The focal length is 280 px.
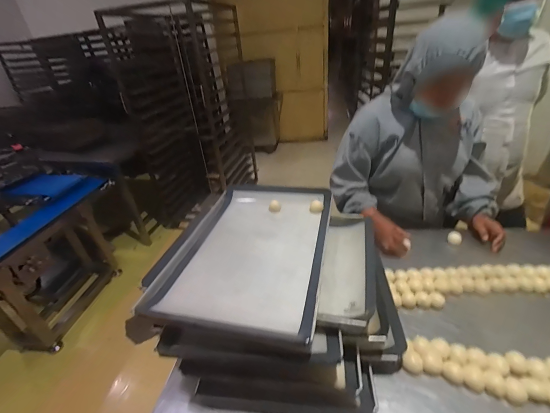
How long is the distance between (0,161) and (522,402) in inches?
102.11

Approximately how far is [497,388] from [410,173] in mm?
634

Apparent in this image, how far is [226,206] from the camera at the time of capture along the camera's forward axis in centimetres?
96.6

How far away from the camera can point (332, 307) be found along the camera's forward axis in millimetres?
623

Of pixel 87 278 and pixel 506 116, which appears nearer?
pixel 506 116

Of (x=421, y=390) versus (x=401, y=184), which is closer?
(x=421, y=390)

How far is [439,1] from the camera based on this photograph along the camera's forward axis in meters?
1.449

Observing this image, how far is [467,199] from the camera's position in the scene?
1.035m

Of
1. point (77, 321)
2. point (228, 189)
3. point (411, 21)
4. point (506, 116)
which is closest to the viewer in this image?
point (228, 189)

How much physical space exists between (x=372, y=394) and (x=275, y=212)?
53.4cm

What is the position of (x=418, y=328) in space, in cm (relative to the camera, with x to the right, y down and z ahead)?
(36.8, 31.1, 72.1)

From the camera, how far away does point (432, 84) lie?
31.84 inches

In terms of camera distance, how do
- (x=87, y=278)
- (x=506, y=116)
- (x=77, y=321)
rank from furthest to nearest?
(x=87, y=278) → (x=77, y=321) → (x=506, y=116)

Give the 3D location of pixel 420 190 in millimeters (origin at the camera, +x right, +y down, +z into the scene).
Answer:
(513, -57, 993)

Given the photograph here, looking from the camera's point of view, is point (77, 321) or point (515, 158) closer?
point (515, 158)

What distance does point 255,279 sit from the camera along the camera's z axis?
2.303 feet

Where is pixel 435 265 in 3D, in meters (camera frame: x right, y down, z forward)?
(0.504, 0.185, 0.883)

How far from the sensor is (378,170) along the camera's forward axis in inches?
40.28

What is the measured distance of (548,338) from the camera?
2.171 feet

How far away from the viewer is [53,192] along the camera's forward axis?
211.5cm

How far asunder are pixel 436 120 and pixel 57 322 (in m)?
2.316

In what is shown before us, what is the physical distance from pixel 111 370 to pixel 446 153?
6.596 ft

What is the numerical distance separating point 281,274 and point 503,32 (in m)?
1.141
